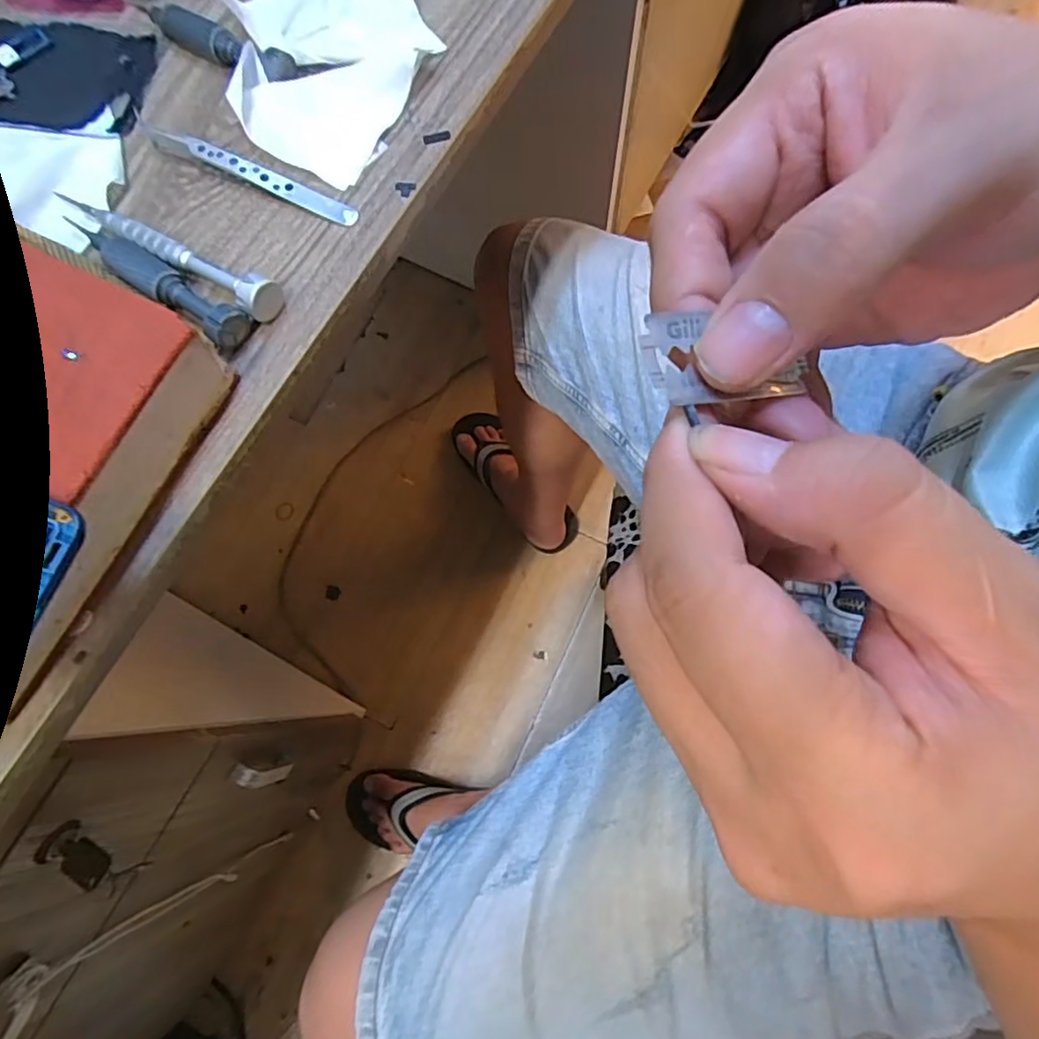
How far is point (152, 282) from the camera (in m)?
0.265
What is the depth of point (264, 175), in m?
0.286
